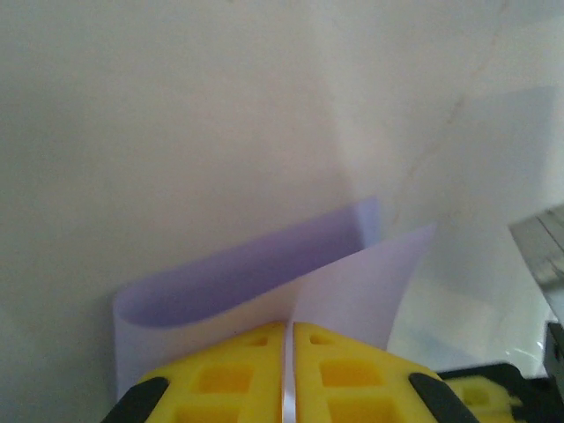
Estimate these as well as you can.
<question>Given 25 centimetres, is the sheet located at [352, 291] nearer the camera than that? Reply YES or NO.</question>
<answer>YES.</answer>
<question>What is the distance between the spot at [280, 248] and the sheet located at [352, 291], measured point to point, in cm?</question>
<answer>About 4.2 centimetres.</answer>
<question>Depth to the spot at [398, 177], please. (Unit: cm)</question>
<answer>About 13.7 centimetres.</answer>
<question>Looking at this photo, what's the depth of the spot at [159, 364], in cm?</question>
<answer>About 8.7 centimetres.</answer>
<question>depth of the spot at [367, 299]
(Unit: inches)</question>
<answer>About 5.4 inches.</answer>
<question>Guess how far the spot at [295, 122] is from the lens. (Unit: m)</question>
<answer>About 0.100 metres.</answer>
